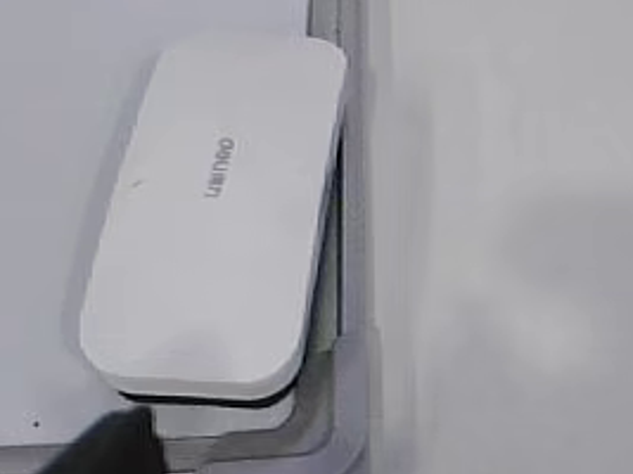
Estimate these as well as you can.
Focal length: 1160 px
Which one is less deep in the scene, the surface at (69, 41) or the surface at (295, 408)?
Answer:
The surface at (295, 408)
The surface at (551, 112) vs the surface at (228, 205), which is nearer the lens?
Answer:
The surface at (228, 205)
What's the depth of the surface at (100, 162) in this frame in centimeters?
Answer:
About 40.2 cm
